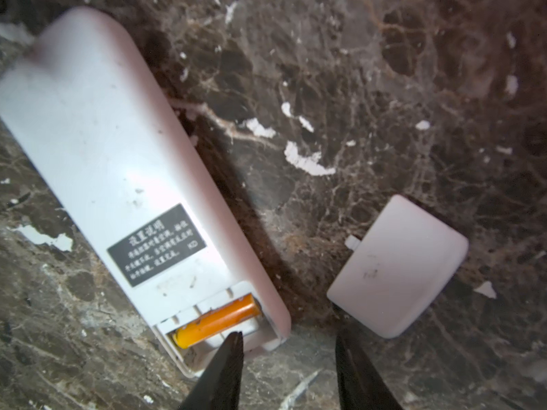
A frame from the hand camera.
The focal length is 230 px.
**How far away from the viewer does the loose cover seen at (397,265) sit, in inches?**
The depth is 3.3 inches.

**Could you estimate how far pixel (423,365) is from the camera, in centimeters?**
Roughly 9.5 centimeters from the viewpoint.

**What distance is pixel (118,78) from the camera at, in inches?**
Estimated at 3.2 inches.

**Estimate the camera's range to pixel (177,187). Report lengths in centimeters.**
8.4 centimeters, roughly.

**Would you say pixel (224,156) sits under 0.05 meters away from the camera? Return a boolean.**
false

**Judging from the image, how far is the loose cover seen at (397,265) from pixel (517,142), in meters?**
Around 0.057 meters, point to point.

